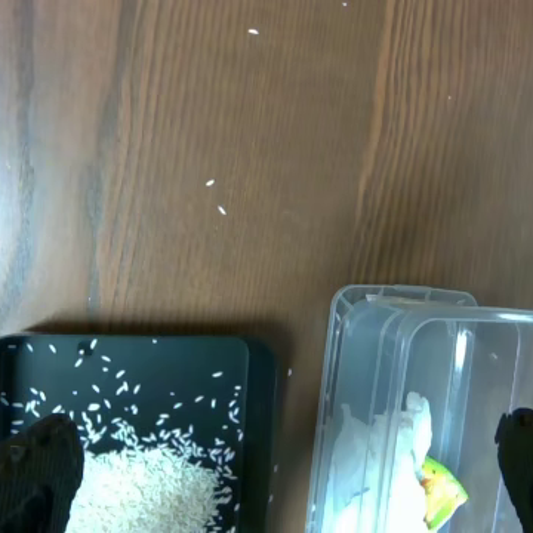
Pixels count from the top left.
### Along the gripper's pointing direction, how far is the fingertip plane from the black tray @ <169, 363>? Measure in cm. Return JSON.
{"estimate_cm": 21.1}

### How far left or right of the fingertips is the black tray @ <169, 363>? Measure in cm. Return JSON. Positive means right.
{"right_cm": -8.4}

